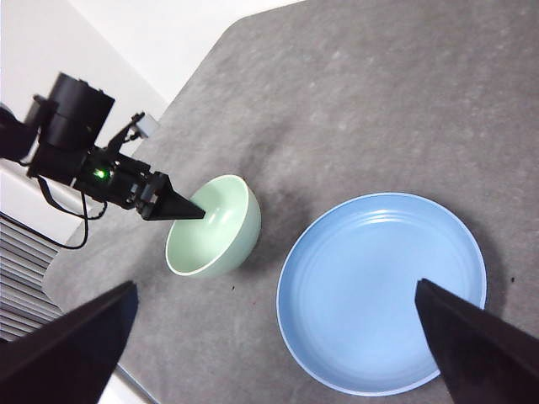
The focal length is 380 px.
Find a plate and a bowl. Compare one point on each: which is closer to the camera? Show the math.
Plate: at (383, 290), depth ≈ 36.7 cm
Bowl: at (215, 228), depth ≈ 51.5 cm
Comparison: 36.7 < 51.5
Closer to the camera: plate
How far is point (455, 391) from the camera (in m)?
0.10
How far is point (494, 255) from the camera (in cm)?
33.7
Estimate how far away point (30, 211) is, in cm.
129.7
